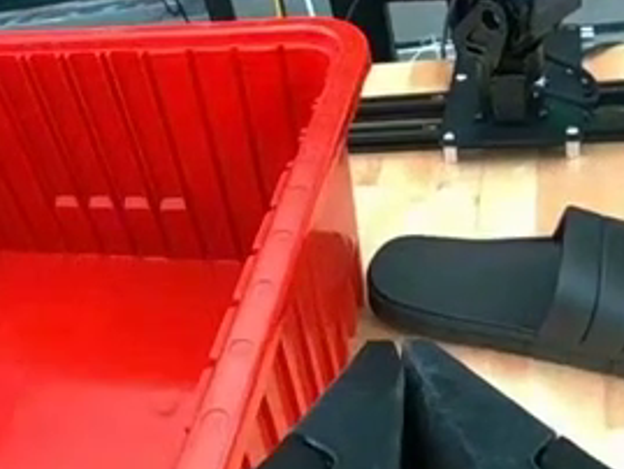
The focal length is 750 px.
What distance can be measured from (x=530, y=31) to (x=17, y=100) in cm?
40.8

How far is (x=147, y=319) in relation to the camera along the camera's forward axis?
23.41 inches

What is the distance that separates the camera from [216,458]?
0.246m

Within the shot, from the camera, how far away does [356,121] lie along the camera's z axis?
0.773 meters

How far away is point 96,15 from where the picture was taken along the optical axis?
3548mm

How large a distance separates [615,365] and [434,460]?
1.412 feet

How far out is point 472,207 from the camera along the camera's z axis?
0.645 m

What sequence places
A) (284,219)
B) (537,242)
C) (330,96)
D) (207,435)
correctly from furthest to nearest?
(537,242) > (330,96) > (284,219) > (207,435)

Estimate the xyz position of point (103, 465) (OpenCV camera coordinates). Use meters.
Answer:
(-0.138, 0.153, 0.493)

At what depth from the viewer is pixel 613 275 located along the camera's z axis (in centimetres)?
46.1

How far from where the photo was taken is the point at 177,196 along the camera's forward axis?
601 mm

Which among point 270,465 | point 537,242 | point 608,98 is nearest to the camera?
point 270,465

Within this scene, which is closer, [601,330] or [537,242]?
[601,330]

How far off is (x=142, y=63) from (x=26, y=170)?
0.523 feet

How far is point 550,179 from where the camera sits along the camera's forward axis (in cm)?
65.0

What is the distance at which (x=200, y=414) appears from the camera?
0.859ft

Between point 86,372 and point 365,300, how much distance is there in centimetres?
21.7

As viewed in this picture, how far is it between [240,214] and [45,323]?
0.602 ft

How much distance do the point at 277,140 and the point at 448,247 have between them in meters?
0.148

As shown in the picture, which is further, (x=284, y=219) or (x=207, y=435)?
(x=284, y=219)

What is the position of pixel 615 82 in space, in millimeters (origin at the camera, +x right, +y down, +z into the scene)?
(290, -145, 713)

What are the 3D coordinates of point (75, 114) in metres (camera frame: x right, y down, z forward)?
(-0.180, -0.091, 0.573)
